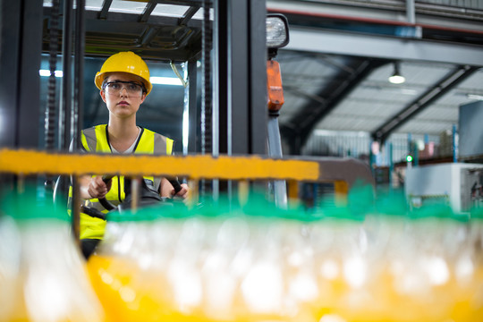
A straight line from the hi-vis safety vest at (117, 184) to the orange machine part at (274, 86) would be 0.8 m long.
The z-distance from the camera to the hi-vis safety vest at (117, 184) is 3.3 m.
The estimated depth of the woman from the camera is 3.6 m.
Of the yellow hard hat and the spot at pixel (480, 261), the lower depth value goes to the spot at pixel (480, 261).
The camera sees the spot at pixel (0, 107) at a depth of 2.4 m.
